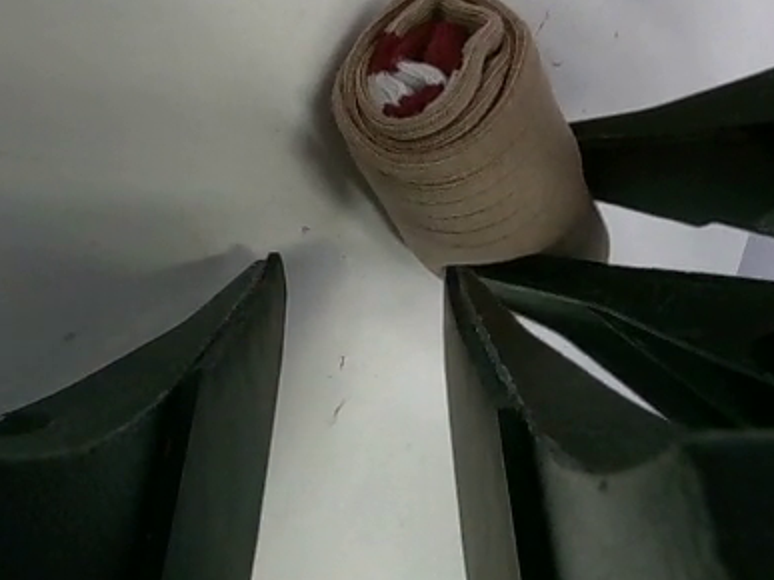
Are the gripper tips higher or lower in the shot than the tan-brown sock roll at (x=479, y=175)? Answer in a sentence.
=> The gripper tips are lower in the shot.
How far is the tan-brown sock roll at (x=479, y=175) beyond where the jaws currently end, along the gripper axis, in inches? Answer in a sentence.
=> The tan-brown sock roll at (x=479, y=175) lies ahead of the gripper tips, along the gripper axis, by 0.5 inches.
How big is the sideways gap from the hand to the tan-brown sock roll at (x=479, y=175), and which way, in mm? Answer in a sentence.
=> The lateral move that lines the hand up with the tan-brown sock roll at (x=479, y=175) is 22 millimeters to the right.
